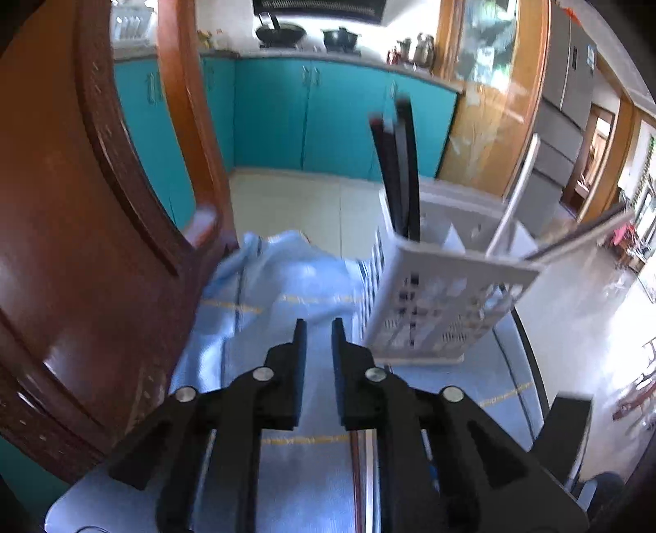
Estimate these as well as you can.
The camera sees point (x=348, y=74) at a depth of 1041 mm.
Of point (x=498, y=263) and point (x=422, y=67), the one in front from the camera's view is point (x=498, y=263).
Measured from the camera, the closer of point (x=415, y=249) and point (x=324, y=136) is point (x=415, y=249).
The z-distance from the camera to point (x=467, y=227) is 196 mm.
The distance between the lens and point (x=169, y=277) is 165 mm.
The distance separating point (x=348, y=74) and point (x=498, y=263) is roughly 1353 mm.
